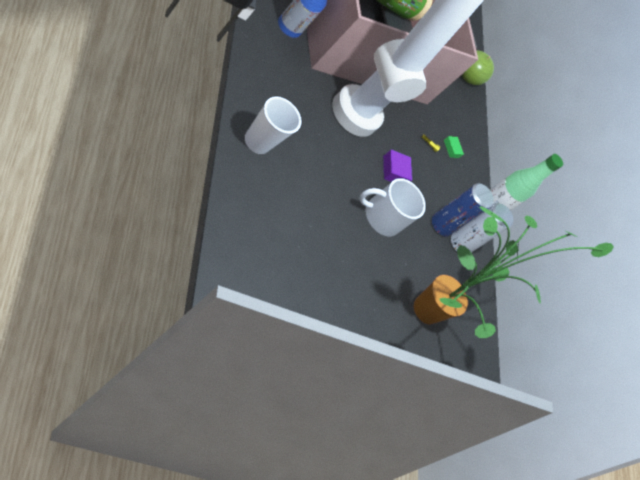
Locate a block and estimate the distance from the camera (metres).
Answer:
(397, 166), 1.857 metres

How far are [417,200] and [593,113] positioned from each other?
730 millimetres

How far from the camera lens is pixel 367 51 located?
6.105 ft

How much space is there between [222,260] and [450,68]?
27.42 inches

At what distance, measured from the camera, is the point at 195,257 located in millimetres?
1549

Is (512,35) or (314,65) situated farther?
(512,35)

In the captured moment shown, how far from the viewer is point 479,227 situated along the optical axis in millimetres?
1820

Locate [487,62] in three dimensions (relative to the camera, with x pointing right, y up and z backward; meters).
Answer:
(0.379, 0.402, -2.116)

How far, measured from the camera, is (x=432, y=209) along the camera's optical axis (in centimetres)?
190.2

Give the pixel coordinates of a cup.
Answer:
(266,131)

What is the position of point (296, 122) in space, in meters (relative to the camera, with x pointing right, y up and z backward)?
(-0.042, 0.210, -1.673)

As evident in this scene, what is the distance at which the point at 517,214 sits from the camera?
2414 millimetres

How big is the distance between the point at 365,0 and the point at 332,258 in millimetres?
619

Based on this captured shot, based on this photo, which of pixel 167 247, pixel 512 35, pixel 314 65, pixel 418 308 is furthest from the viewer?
pixel 512 35

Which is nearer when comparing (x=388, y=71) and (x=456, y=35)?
(x=388, y=71)

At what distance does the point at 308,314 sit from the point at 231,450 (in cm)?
45.9

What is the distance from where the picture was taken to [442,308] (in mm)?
1685

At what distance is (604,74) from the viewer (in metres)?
2.302

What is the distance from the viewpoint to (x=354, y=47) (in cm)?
184.6
